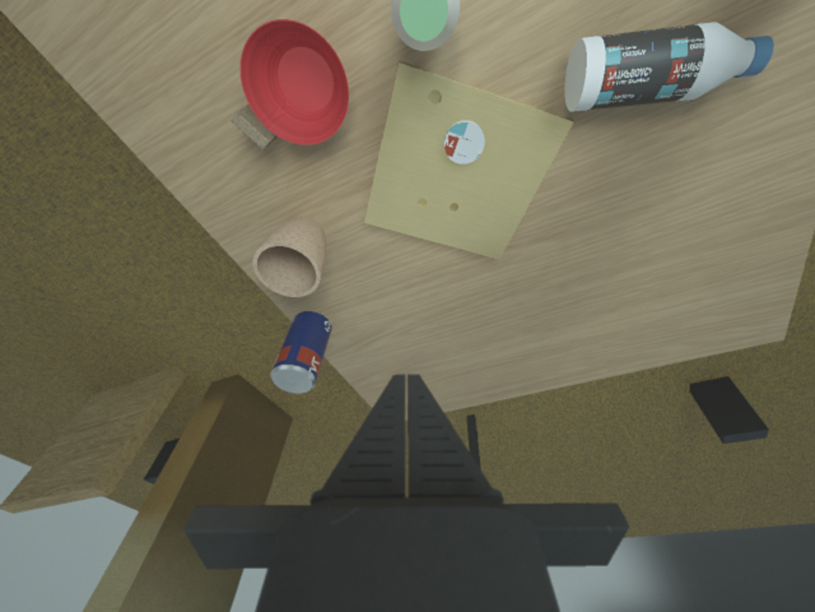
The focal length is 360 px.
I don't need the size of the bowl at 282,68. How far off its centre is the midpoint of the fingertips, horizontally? 13.0 centimetres
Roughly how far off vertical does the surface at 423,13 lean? 90°
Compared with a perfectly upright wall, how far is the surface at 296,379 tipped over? 90°
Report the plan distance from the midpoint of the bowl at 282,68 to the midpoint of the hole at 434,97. 13.5 centimetres
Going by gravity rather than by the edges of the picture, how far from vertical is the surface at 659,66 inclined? 79°
